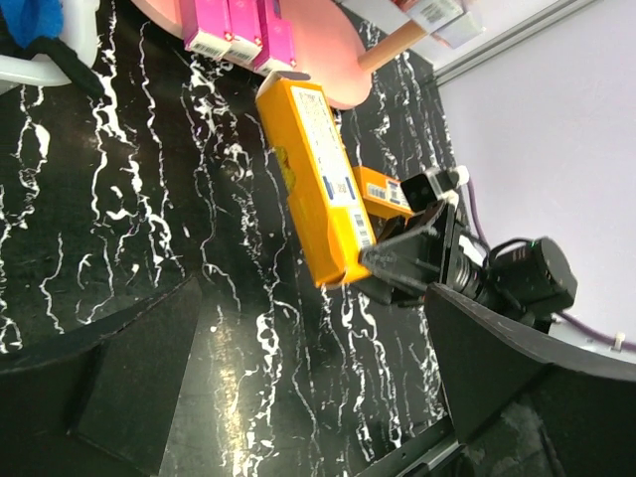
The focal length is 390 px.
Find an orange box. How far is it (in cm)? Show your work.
Location: (332, 224)
Edge pixels: (280, 71), (351, 281)
Span in the image = √((351 − 280)² + (281 − 71)²) = 222 px
Actual span ≈ 19.7 cm
Distance = focal length × actual span ÷ span in the image = 390 × 19.7 ÷ 222 = 34.6 cm
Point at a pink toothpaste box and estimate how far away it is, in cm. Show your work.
Location: (204, 17)
Edge pixels: (183, 31), (230, 26)
Span in the image = √((230 − 183)² + (31 − 26)²) = 47 px
Actual span ≈ 4.5 cm
Distance = focal length × actual span ÷ span in the image = 390 × 4.5 ÷ 47 = 37.3 cm
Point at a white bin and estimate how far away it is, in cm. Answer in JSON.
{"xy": [38, 72], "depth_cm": 21.2}
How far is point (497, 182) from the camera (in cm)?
83.4
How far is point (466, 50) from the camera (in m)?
0.852
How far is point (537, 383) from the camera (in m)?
0.076
